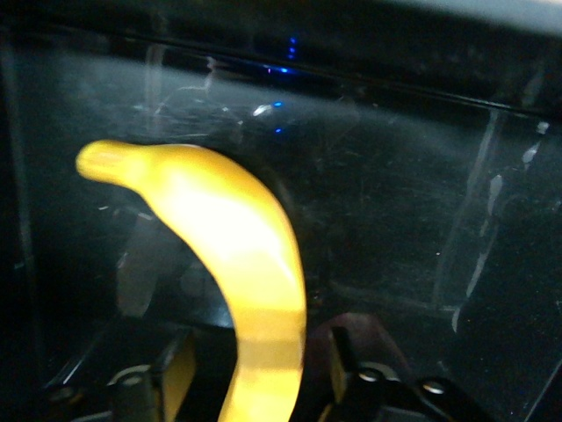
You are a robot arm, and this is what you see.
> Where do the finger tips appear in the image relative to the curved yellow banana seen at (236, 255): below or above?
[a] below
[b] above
[a]
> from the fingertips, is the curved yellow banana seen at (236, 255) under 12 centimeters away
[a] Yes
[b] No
[a]
